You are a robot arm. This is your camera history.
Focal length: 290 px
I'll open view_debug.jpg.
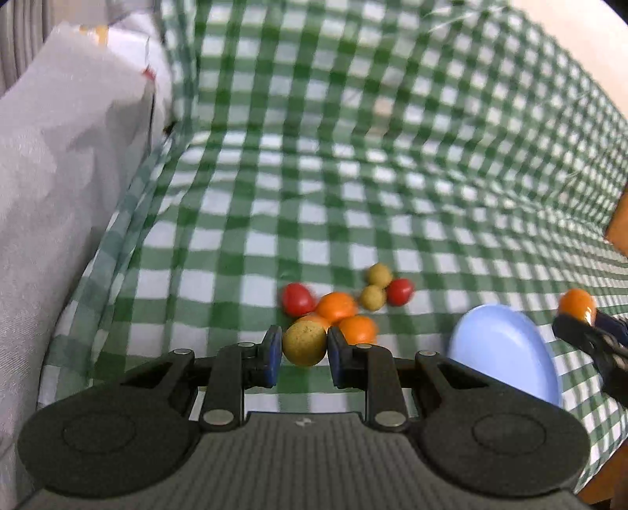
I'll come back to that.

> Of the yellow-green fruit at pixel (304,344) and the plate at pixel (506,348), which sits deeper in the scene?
The plate
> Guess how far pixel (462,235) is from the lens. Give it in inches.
16.0 inches
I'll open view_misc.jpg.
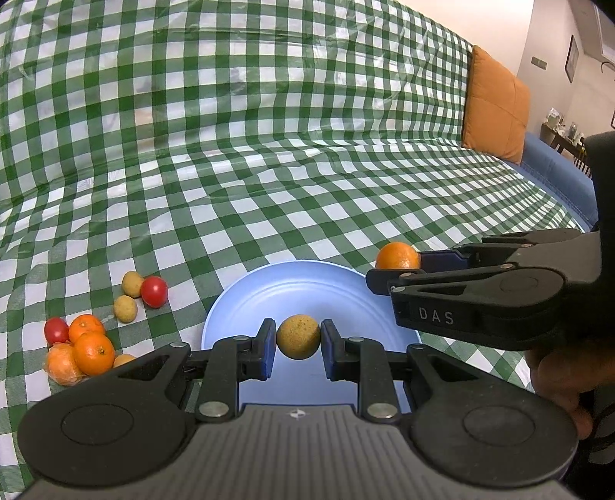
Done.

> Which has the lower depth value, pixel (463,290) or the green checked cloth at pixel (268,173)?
Pixel (463,290)
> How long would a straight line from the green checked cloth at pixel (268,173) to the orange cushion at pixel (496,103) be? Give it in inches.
39.7 inches
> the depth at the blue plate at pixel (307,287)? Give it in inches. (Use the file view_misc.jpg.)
12.0 inches
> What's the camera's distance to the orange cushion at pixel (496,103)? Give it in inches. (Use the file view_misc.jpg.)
31.9 inches
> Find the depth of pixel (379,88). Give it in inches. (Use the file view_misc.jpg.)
24.4 inches
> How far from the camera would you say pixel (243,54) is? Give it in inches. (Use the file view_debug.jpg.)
14.3 inches
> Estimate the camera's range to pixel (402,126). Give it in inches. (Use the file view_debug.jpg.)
18.8 inches
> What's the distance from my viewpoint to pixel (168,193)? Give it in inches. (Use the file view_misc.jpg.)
15.6 inches
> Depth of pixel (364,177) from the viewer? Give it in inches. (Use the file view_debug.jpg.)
17.3 inches
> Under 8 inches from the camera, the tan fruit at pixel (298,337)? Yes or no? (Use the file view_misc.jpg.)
Yes
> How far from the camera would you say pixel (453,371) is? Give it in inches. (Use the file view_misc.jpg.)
2.9 inches
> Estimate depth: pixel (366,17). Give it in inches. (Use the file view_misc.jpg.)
19.8 inches
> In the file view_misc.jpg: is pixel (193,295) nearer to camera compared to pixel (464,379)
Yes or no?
No
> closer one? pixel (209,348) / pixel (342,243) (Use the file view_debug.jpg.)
Pixel (209,348)
